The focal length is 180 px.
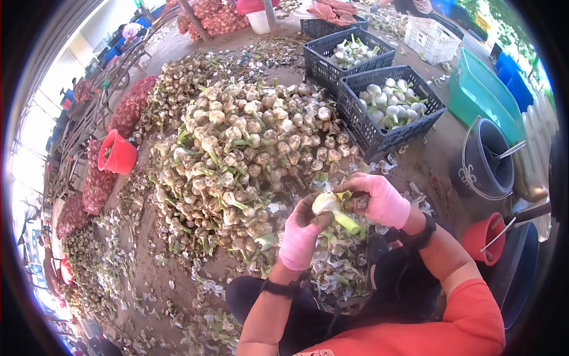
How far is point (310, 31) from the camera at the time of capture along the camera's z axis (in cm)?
99.3

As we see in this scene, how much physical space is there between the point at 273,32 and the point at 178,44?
4.196 feet

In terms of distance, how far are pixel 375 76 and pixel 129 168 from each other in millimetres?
1526

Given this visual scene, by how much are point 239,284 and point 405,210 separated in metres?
0.355

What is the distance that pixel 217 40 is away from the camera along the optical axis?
1.249 metres

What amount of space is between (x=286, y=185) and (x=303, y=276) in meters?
0.456

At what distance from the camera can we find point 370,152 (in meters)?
0.664

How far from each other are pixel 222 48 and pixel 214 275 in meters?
1.598

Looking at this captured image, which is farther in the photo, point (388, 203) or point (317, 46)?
point (317, 46)

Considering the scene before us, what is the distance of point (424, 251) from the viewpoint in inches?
9.46

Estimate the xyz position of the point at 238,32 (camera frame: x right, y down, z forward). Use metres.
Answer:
(-0.431, -1.300, 1.235)

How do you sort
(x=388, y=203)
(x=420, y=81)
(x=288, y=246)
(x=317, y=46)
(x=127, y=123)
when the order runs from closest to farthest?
(x=388, y=203)
(x=288, y=246)
(x=420, y=81)
(x=317, y=46)
(x=127, y=123)

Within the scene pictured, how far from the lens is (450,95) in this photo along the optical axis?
0.753 meters

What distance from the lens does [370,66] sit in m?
0.696

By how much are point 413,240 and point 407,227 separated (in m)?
0.034

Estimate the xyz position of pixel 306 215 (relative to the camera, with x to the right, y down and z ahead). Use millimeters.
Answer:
(37, 73, 330)

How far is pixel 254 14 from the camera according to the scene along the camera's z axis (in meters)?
0.959

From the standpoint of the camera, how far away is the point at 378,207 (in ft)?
0.848

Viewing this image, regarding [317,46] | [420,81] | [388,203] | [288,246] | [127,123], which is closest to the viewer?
[388,203]

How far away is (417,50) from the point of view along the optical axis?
876 millimetres

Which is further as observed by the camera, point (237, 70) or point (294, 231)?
point (237, 70)

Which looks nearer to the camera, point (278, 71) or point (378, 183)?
point (378, 183)

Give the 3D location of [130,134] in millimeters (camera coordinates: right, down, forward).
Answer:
(-1268, -337, 1047)
